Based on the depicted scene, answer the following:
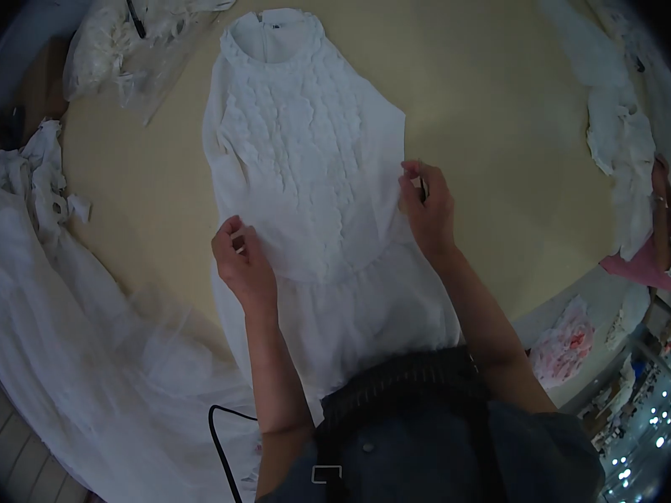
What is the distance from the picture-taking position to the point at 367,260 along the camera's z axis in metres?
0.422

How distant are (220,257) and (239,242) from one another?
54 mm

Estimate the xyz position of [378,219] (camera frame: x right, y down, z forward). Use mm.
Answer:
(69, -52, 407)

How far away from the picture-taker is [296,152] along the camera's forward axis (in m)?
0.382

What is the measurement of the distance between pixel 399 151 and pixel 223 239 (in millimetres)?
293

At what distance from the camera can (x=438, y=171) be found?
0.332m

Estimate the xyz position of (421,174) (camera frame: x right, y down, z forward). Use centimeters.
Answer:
(12.1, -10.8, 33.7)

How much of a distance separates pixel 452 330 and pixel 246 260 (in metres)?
0.413

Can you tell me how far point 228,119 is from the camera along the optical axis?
0.338 m

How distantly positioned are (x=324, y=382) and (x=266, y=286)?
0.263 meters

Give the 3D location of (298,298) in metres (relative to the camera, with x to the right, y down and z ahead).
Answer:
(-0.063, 0.079, 0.428)

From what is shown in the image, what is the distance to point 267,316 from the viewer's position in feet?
1.065

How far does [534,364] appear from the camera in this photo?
1.376 m

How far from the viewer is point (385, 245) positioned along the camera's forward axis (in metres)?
0.418

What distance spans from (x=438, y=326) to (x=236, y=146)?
0.471m

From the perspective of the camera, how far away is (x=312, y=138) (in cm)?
37.5

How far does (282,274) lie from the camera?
41.6 cm
